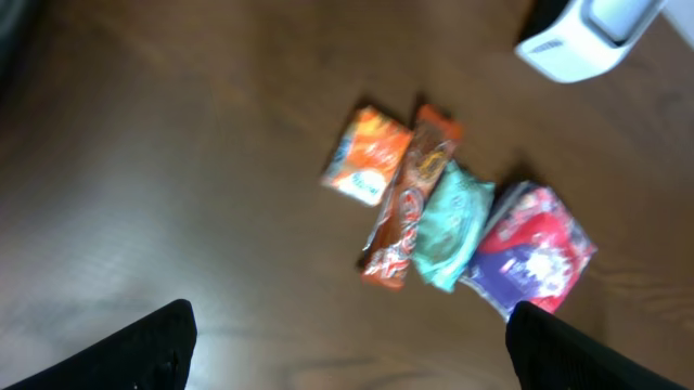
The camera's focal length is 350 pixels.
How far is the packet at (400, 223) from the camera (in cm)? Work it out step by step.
Real span: about 17.1 cm
Opposite edges: (378, 283), (442, 117)
Span in pixels = sqrt((442 - 378)^2 + (283 - 117)^2) = 178 px
Distance from the camera = focal length * real span / span in pixels = 350 * 17.1 / 178 = 33.6 cm
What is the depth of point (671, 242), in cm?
52.9
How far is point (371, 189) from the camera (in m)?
0.309
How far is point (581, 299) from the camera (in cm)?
48.0
